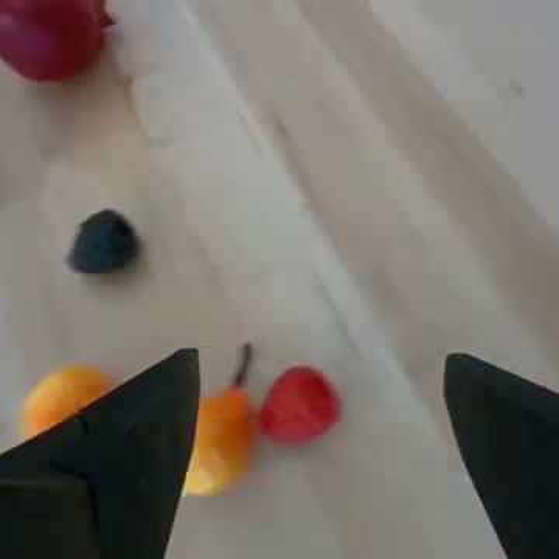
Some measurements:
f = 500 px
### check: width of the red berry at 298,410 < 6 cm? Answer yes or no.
yes

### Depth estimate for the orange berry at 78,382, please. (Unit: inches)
6.4 in

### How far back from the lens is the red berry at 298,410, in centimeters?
15.6 cm

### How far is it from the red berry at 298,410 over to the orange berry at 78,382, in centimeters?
7.2 cm

